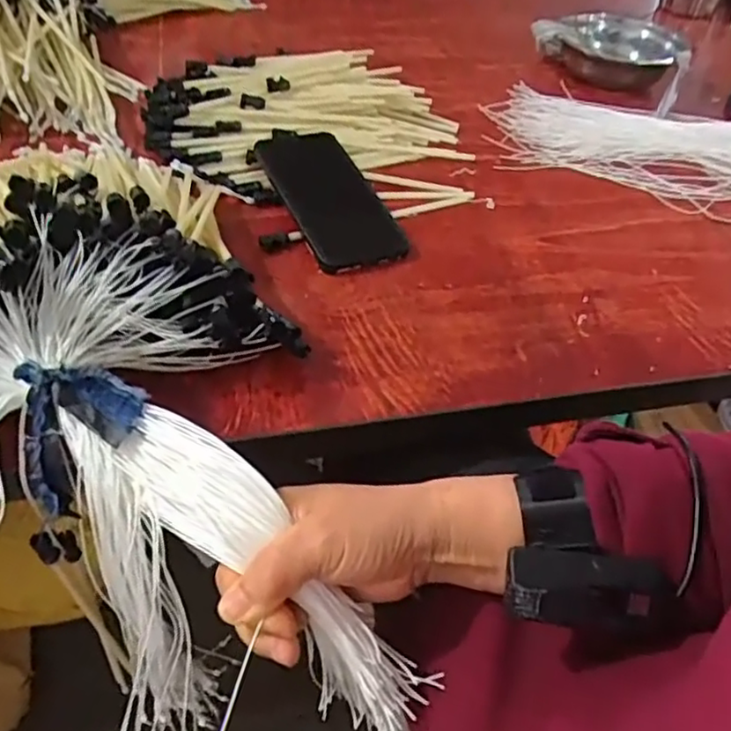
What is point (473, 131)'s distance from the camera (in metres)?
0.670

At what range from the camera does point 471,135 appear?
26.28 inches

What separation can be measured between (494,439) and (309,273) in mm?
192

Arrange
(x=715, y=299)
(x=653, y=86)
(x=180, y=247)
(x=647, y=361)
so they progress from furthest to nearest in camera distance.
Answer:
(x=653, y=86)
(x=715, y=299)
(x=647, y=361)
(x=180, y=247)

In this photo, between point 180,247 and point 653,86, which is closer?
point 180,247

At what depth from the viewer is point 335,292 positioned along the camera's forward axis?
0.485m

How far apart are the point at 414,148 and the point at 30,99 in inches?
14.32

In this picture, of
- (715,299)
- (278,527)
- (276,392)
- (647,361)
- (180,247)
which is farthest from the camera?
(715,299)

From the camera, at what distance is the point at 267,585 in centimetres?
30.1

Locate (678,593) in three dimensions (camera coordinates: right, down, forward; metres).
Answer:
(0.146, 0.106, 0.300)

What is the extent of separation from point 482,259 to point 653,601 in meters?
0.303

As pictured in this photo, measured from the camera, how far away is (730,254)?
553 mm

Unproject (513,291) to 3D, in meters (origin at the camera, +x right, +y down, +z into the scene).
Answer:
(0.115, -0.057, 0.502)

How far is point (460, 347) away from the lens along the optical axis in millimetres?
450

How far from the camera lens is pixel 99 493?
33.2cm

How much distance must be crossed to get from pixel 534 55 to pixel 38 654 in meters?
1.019

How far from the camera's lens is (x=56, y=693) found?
0.845m

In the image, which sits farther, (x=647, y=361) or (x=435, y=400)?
(x=647, y=361)

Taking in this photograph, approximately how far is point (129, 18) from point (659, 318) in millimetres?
734

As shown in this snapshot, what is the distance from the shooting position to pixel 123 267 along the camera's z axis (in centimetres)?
37.7

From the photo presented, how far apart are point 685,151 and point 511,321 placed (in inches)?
13.64

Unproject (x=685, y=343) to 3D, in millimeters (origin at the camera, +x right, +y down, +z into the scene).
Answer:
(235, -16, 472)

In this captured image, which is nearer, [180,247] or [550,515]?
[550,515]
